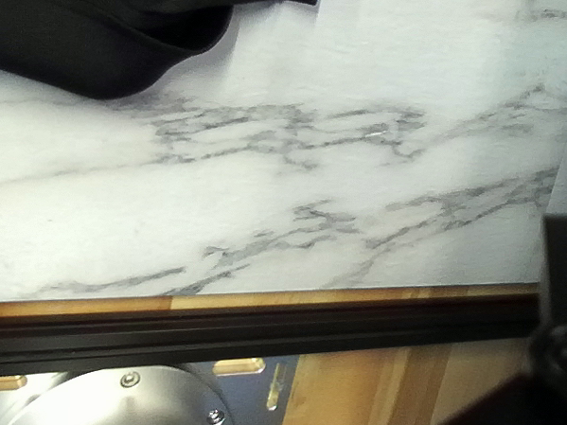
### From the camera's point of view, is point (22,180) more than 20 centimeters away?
Yes.

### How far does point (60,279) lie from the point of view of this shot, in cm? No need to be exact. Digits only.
49

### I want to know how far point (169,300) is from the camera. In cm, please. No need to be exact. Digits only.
52

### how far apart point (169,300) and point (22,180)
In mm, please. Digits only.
97

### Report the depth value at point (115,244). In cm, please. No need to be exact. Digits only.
49

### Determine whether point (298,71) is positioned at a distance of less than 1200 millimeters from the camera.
Yes.

